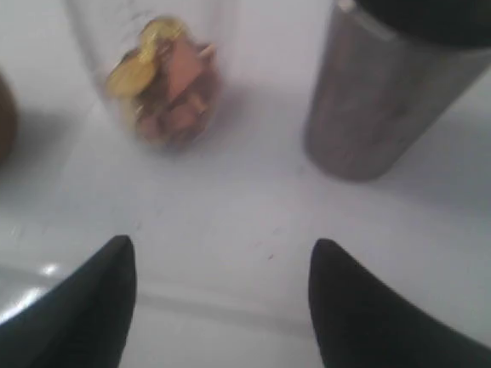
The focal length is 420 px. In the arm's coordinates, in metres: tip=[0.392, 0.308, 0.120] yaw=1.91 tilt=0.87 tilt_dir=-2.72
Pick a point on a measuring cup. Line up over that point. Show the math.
Measuring cup: pixel (159, 76)
Where the gripper would land: (238, 340)
Gap right in the image ≈ -0.038 m
Gap up in the image ≈ 0.127 m
Image right, in the arm's axes = (cos(yaw), sin(yaw)) = (cos(1.91), sin(1.91)) = (-0.333, 0.943)
Image up, in the arm's axes = (-sin(yaw), cos(yaw)) = (-0.943, -0.333)
Move = gap right * image right + gap up * image up = -0.038 * (-0.333, 0.943) + 0.127 * (-0.943, -0.333) = (-0.107, -0.078) m
Target = tip + move = (0.392, 0.308) + (-0.107, -0.078) = (0.285, 0.230) m
Length of the move = sqrt((-0.107)^2 + (-0.078)^2) = 0.132 m
Lined up to begin with (within 0.02 m)? 0.132 >= 0.02, so no
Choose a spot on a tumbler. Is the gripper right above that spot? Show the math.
Tumbler: pixel (389, 92)
Where the gripper would land: (238, 340)
Gap right in the image ≈ 0.072 m
Gap up in the image ≈ 0.094 m
Image right, in the arm's axes = (cos(yaw), sin(yaw)) = (cos(1.91), sin(1.91)) = (-0.333, 0.943)
Image up, in the arm's axes = (-sin(yaw), cos(yaw)) = (-0.943, -0.333)
Move = gap right * image right + gap up * image up = 0.072 * (-0.333, 0.943) + 0.094 * (-0.943, -0.333) = (-0.113, 0.037) m
Target = tip + move = (0.392, 0.308) + (-0.113, 0.037) = (0.279, 0.345) m
Length of the move = sqrt((-0.113)^2 + 0.037^2) = 0.119 m
Lined up (within 0.02 m)? 0.119 >= 0.02, so no
